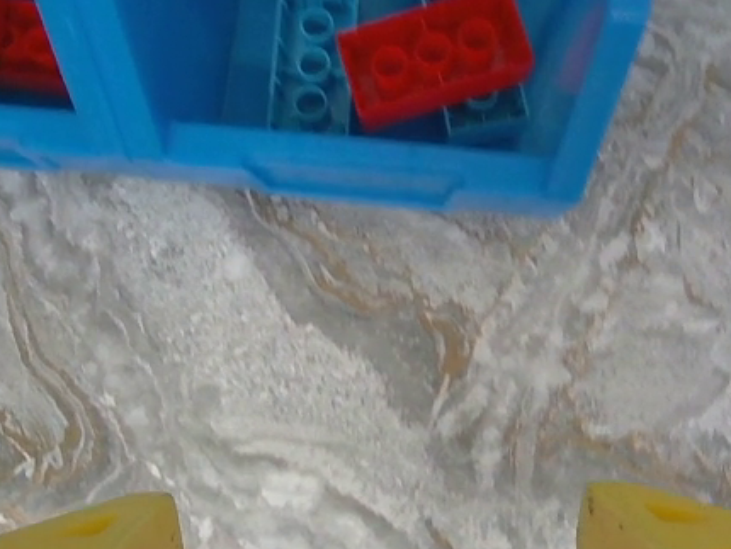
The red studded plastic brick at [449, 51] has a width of 35 millimetres.
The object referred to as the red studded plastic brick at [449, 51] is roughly 64 millimetres long.
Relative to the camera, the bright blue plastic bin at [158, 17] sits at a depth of 211 millimetres.
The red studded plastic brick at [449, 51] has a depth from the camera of 235 millimetres.
